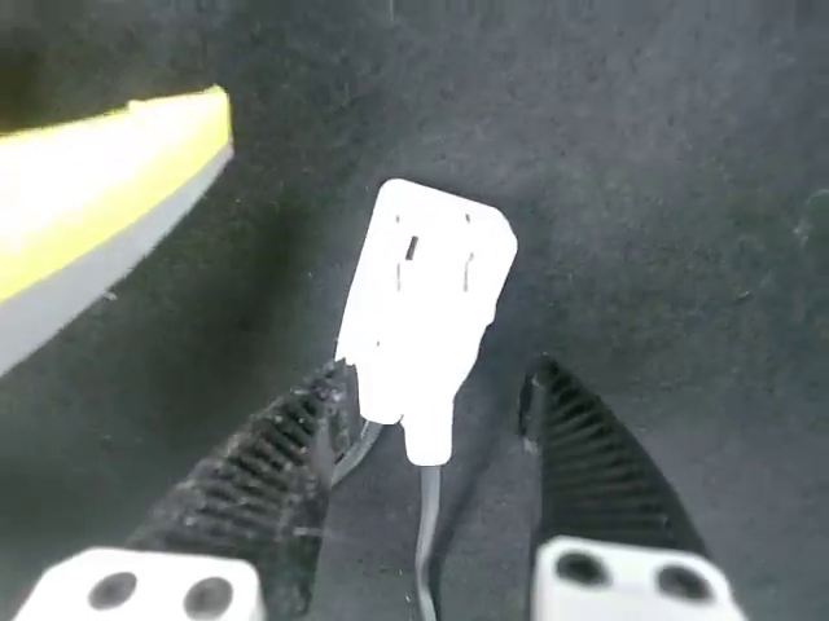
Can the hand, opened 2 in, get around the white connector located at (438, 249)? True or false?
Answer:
true
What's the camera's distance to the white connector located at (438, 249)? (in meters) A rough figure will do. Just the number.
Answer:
0.12
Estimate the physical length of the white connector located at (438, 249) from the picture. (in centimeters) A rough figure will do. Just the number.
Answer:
5
